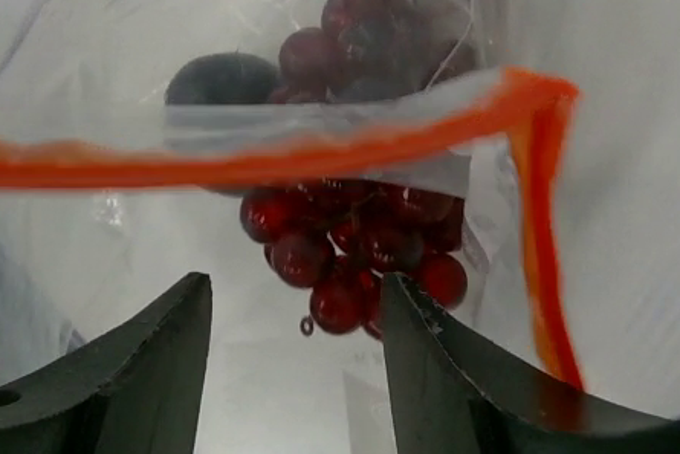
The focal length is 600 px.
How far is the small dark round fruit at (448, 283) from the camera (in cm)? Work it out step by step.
Actual span ≈ 2.0 cm
Opposite edges: (423, 258), (464, 299)
Span in the image = sqrt((464 - 423)^2 + (299 - 258)^2) = 58 px
Distance from the camera = focal length * actual span / span in the image = 600 * 2.0 / 58 = 20.7 cm
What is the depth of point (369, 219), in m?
0.20
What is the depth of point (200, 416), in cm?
31.1
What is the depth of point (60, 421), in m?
0.06
